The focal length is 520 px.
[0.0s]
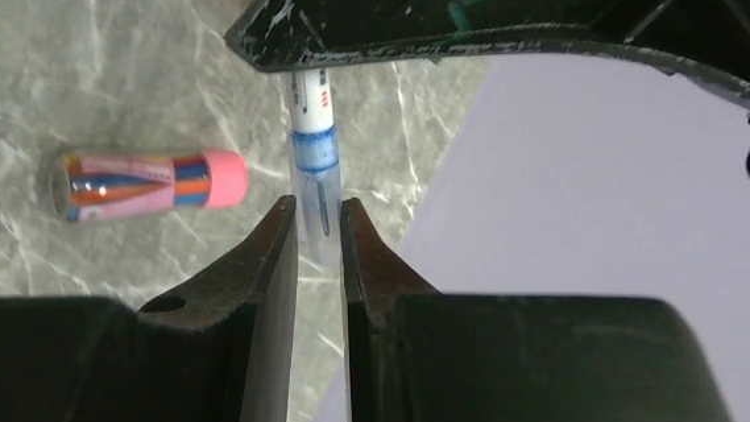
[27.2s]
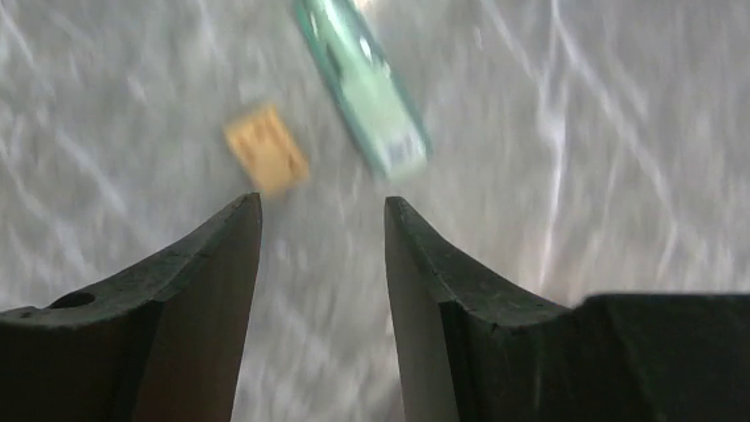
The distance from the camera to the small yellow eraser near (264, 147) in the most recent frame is 8.1 inches.
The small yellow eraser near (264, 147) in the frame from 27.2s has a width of 0.9 inches.
